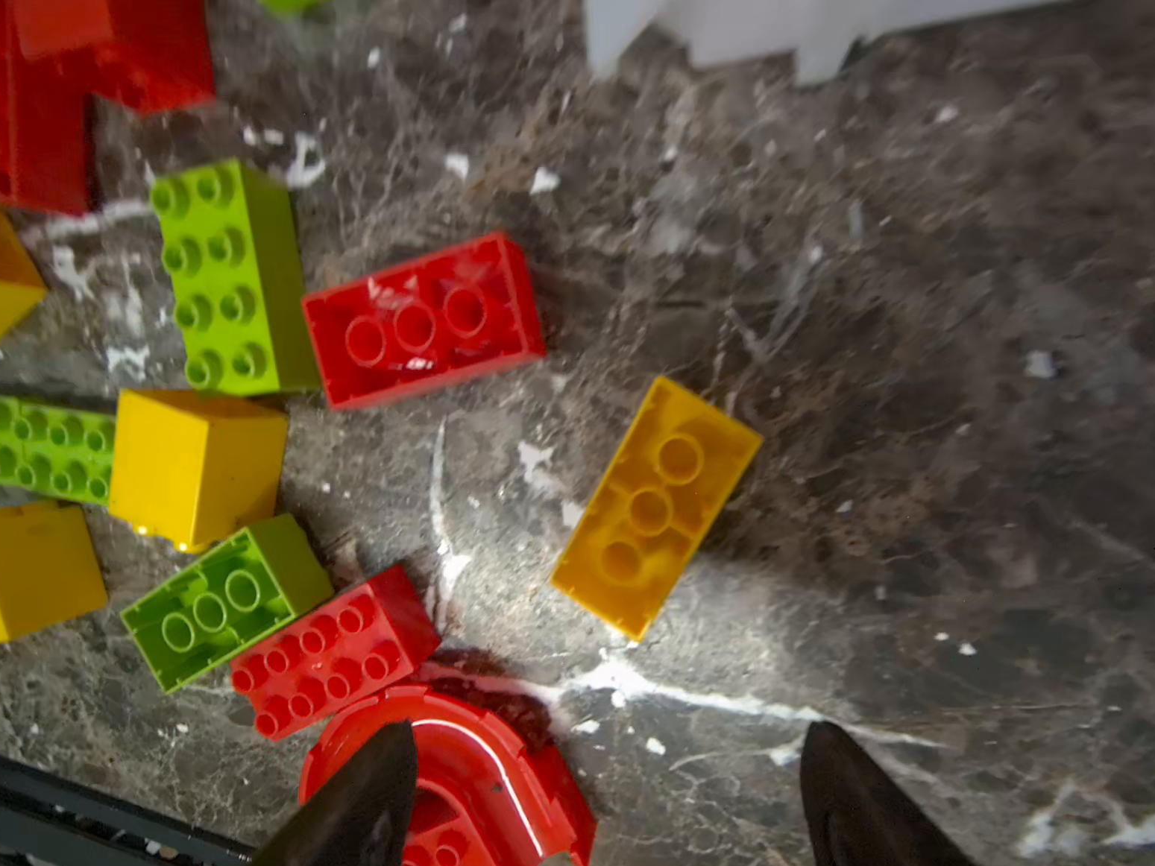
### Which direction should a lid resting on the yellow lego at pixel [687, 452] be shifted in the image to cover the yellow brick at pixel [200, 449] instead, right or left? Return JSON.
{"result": "left"}

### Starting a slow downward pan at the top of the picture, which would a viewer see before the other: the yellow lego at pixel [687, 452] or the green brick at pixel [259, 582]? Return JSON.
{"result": "the yellow lego"}

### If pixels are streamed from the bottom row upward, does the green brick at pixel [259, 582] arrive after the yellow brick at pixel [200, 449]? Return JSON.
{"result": "no"}

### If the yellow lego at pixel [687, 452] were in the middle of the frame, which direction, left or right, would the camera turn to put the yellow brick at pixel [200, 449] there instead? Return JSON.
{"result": "left"}

